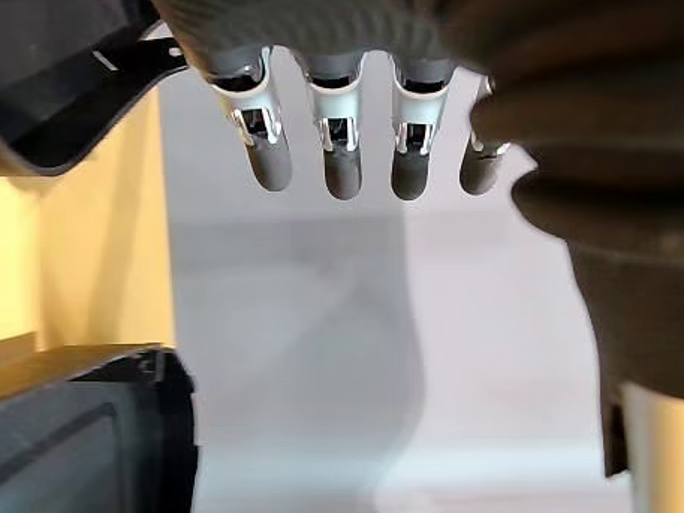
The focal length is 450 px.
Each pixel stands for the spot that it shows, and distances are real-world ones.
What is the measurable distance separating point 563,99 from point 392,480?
0.81 m

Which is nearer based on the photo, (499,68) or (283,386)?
(499,68)

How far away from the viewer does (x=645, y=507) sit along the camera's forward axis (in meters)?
0.06

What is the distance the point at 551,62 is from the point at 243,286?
2.300 feet

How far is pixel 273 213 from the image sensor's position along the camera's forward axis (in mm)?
734

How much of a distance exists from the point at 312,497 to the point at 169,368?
0.55 meters

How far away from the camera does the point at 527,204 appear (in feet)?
0.21

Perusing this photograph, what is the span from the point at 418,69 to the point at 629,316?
7.8 cm

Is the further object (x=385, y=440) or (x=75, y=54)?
(x=385, y=440)

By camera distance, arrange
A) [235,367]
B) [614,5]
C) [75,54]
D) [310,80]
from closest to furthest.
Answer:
[614,5] → [310,80] → [75,54] → [235,367]

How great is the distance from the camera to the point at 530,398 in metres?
0.78

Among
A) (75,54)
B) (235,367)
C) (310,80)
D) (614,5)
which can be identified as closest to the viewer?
(614,5)

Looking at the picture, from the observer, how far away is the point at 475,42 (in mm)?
64

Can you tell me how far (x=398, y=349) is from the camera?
759 millimetres

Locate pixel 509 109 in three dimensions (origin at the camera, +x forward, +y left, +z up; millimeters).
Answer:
(62, -23, 21)

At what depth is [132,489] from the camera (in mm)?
269

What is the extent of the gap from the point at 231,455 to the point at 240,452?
14mm

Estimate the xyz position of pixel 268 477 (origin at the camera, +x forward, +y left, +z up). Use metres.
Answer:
(0.735, 0.117, -0.356)

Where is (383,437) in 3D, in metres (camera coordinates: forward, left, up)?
(0.757, -0.070, -0.308)

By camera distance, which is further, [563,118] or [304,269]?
[304,269]

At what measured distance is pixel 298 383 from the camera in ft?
2.43

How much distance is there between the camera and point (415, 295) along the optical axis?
0.76 meters

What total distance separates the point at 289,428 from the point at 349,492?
15.1 centimetres
